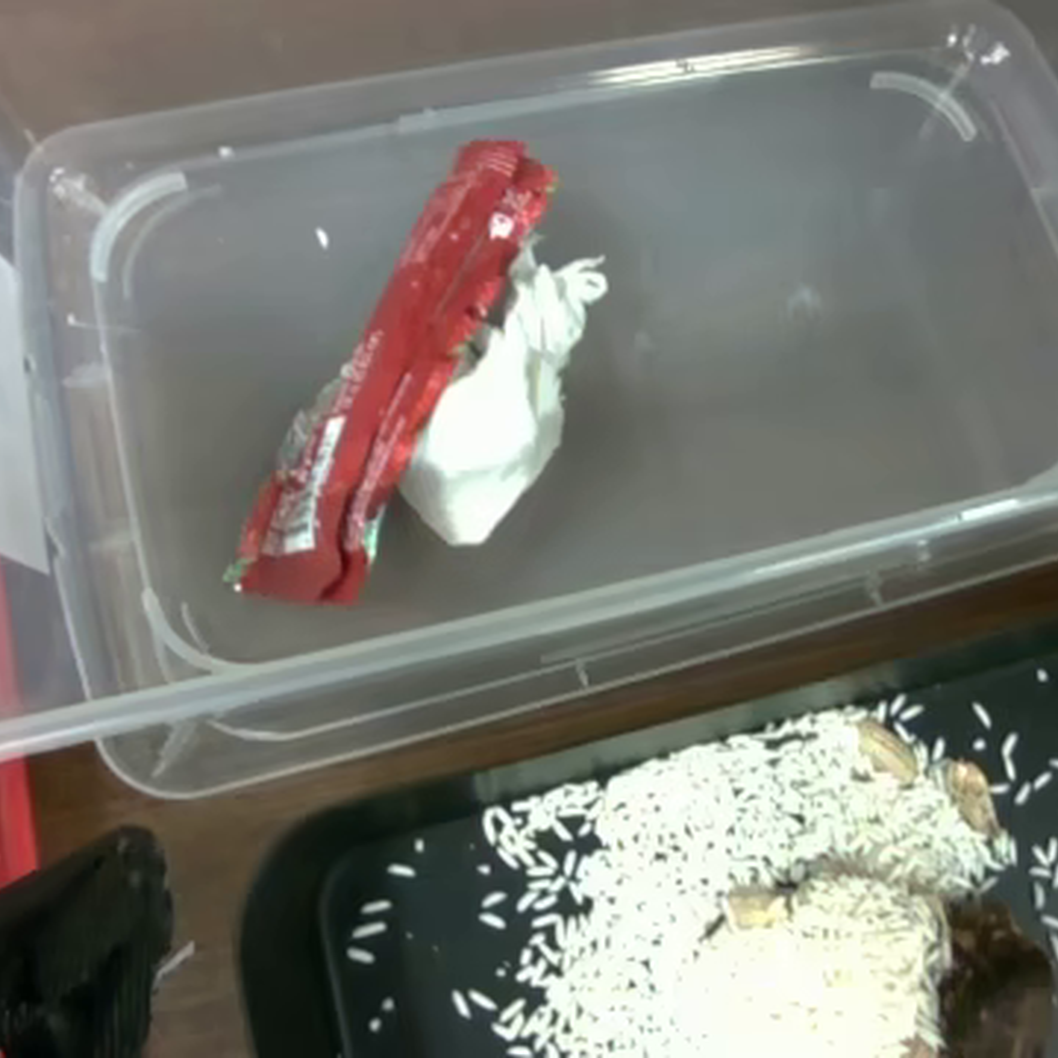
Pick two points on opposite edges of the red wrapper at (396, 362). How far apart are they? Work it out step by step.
Physical size ≈ 13.0 cm
Edge pixels: (281, 598), (504, 141)
Apparent size = √((504 − 281)² + (598 − 141)²) = 509 px
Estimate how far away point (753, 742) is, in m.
0.247
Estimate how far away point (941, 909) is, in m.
0.238
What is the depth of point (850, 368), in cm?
28.1
